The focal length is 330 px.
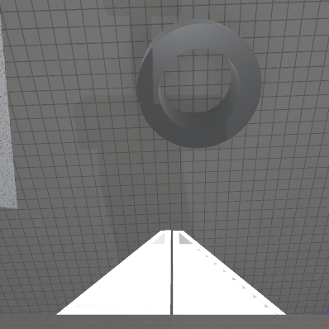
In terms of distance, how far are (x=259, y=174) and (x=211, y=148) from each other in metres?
0.072

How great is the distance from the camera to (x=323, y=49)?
1.116 ft

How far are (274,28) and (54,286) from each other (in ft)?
1.475

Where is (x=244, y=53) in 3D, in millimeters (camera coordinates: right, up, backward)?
(70, 98, -296)

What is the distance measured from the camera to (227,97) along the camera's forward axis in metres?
0.352

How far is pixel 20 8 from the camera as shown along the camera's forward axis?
0.324m

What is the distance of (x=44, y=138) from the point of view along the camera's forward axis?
386 mm

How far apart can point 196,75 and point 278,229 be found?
0.239 m

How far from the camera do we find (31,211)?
434 millimetres

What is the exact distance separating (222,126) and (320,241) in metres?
0.255

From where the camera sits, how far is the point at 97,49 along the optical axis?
34.1cm

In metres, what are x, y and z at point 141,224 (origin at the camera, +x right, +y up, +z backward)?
(-0.030, -0.080, -0.444)

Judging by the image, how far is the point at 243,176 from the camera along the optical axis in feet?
1.344

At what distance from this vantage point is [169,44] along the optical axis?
293 mm

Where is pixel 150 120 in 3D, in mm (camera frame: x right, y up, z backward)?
(-13, 43, -325)

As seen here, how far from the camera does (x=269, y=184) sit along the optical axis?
16.36 inches
